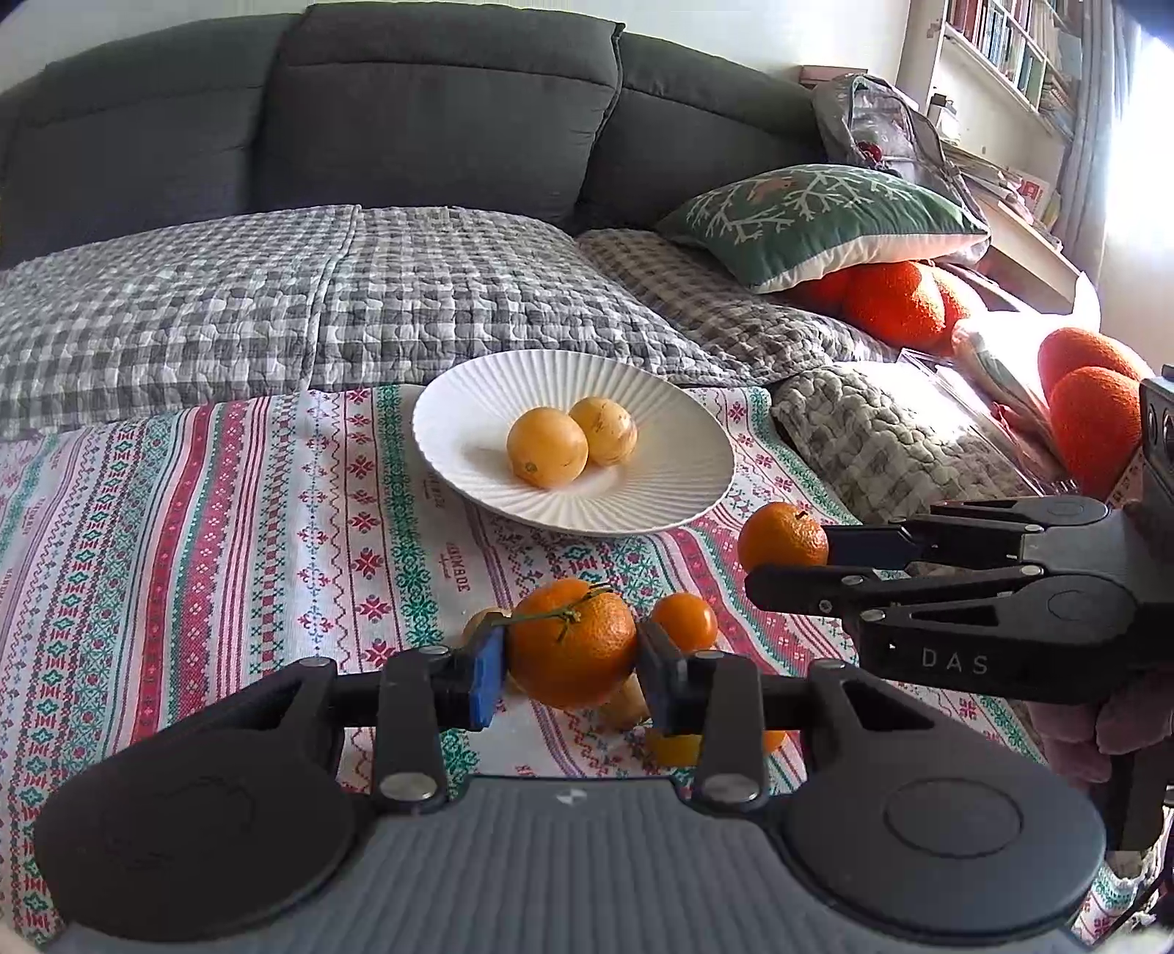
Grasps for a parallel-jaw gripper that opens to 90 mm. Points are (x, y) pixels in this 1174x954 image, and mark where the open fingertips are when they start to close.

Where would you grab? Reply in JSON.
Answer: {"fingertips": [[489, 440], [606, 477]]}

